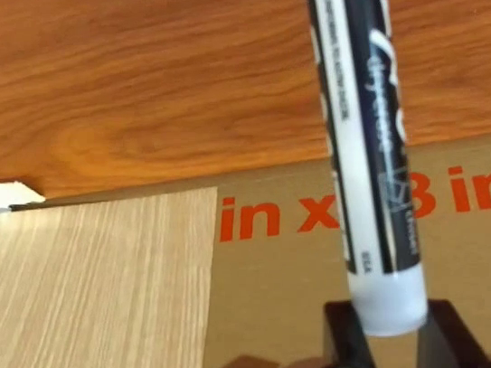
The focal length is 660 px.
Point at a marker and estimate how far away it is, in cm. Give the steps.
Position in the image: (368, 128)
Opposite edges: (328, 143), (404, 132)
Size in pixels = √((404 - 328)² + (143 - 132)²) = 77 px
Actual size ≈ 1.7 cm
Depth = focal length · actual size / size in pixels = 660 · 1.7 / 77 = 14.6 cm
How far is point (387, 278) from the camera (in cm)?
15.9
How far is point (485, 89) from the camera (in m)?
0.33
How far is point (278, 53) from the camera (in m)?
0.32
